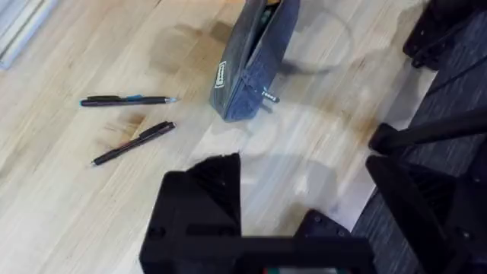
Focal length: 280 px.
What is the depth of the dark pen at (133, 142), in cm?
41.1
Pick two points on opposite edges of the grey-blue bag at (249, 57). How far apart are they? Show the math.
Physical span ≈ 8.1 cm
Opposite edges: (224, 52), (279, 64)
Span in pixels = √((279 - 224)² + (64 - 52)²) = 56 px
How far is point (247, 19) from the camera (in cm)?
36.8
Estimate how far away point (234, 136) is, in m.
0.430
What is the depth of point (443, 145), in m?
1.300
